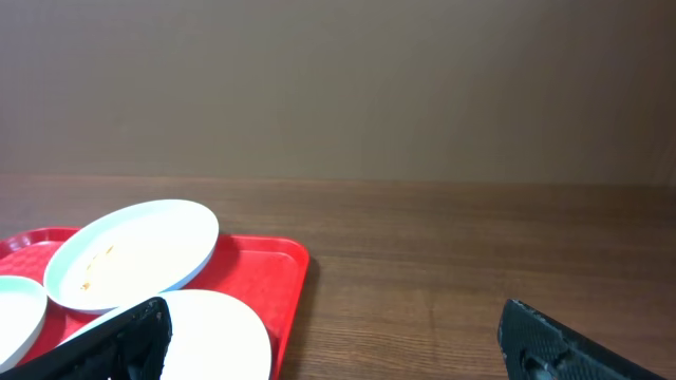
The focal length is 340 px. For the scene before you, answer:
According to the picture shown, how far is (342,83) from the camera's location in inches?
21.67

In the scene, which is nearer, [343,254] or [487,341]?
[487,341]

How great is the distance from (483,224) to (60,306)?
50.8cm

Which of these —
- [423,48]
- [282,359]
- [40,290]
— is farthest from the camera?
[423,48]

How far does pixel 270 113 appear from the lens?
0.585 metres

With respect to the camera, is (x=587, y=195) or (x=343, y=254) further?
(x=587, y=195)

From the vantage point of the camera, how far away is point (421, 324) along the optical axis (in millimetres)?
322

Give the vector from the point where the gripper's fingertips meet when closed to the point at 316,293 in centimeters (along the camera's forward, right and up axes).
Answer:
(26.8, -1.9, -7.7)

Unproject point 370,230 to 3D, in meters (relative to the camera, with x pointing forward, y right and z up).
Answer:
(0.471, 0.048, -0.058)

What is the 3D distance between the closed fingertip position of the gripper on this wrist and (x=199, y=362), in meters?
0.249

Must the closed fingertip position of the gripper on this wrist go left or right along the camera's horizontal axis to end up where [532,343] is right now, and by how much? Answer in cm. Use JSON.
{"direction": "right", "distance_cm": 4.7}

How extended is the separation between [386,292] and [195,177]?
1.476 feet

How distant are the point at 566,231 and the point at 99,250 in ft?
1.961

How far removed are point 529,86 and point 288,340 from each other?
499 mm

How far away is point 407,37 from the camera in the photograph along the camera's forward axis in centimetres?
51.0

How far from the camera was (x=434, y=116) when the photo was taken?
1.835 ft

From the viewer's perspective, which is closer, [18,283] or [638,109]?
[18,283]

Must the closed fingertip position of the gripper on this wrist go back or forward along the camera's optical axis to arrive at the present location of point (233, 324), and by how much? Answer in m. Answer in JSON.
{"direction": "forward", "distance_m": 0.208}

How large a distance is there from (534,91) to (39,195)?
849 millimetres

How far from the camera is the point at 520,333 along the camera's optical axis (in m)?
0.085

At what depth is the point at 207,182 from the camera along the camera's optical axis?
0.635 metres

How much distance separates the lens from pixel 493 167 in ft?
1.927

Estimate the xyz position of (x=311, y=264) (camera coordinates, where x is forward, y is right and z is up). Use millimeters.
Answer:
(408, -28, -90)

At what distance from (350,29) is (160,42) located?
30.8 cm

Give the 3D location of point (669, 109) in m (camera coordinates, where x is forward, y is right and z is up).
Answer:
(0.517, 0.508, 0.121)

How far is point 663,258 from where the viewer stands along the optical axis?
15.78 inches

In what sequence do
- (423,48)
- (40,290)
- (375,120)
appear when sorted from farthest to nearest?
(375,120), (423,48), (40,290)
